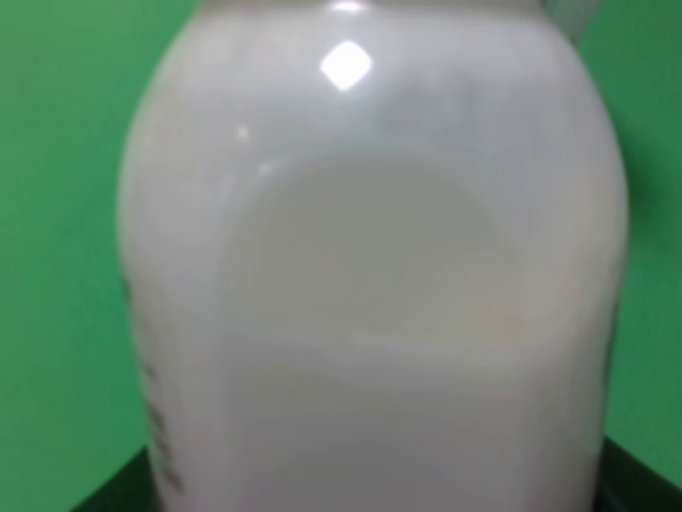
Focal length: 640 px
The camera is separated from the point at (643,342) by 30 cm.
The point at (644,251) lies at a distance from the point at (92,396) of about 26 cm.
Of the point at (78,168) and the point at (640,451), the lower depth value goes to the point at (640,451).
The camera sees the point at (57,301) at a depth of 29 cm.
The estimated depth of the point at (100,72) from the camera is 33 cm.
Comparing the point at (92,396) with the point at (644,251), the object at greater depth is the point at (644,251).
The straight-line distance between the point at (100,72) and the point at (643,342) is 30 cm.
